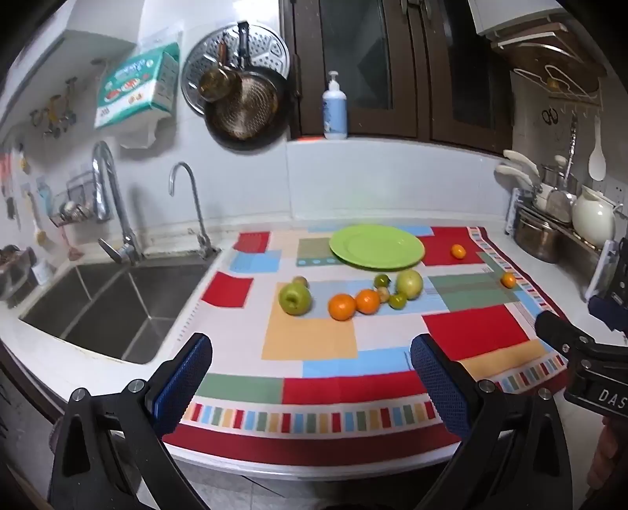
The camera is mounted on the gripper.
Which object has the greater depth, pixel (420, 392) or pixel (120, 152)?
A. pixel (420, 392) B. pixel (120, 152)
B
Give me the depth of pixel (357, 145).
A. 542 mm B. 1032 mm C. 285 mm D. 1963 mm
A
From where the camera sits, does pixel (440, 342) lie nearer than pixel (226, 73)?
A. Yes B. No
A
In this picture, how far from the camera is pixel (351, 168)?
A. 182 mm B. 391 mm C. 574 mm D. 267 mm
C
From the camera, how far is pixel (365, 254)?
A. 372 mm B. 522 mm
B
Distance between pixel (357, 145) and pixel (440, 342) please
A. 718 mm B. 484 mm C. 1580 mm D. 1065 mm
B
